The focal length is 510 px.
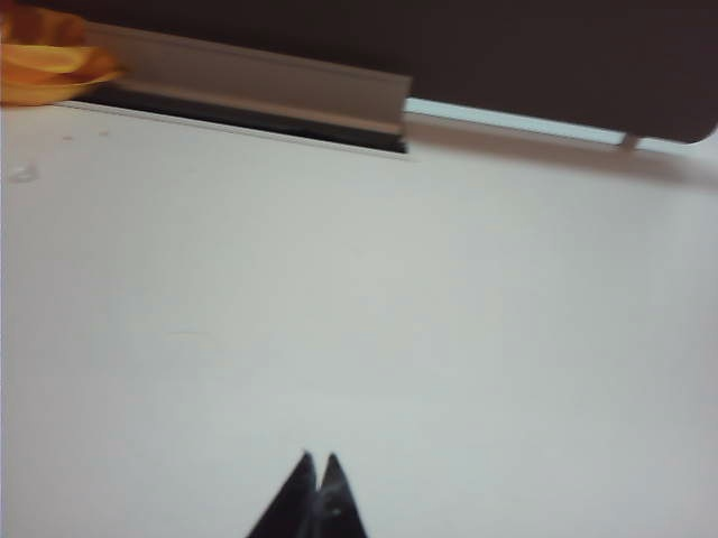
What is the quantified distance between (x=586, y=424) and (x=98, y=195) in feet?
1.241

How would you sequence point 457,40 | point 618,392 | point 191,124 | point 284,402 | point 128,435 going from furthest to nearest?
point 457,40, point 191,124, point 618,392, point 284,402, point 128,435

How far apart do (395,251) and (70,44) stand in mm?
451

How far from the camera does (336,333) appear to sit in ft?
1.025

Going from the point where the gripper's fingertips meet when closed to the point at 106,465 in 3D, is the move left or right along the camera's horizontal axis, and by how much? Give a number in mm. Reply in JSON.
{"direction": "left", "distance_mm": 105}

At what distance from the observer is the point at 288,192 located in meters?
0.450

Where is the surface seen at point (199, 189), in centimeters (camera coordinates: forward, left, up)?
(43.0, 14.3, 6.8)

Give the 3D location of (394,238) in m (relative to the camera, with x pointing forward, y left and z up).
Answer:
(0.413, -0.021, 0.026)

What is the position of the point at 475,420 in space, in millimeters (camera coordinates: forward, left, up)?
(274, -57, -81)

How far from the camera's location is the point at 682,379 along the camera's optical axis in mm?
328

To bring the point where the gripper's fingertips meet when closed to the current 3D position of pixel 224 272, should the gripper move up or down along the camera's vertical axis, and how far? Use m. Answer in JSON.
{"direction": "up", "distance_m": 0.036}

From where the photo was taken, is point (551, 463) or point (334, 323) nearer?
point (551, 463)

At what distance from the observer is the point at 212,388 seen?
0.265 meters

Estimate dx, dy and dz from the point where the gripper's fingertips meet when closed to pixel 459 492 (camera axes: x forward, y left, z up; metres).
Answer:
(0.143, -0.052, -0.066)

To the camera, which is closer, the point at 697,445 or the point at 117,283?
the point at 697,445

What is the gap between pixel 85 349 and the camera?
0.274 meters

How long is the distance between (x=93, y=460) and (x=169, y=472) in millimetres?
34

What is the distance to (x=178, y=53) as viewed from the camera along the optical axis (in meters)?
0.579

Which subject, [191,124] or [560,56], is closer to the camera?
[191,124]

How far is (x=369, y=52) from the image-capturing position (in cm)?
60.2

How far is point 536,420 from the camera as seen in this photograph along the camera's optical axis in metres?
0.281

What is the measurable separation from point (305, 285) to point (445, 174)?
0.820ft

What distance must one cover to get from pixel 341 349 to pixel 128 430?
0.389ft

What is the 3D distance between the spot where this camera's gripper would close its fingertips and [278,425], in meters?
0.166

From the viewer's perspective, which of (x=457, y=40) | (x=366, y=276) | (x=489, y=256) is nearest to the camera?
(x=366, y=276)

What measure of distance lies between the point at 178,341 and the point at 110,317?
0.145ft

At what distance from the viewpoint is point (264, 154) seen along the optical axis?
50.5 centimetres
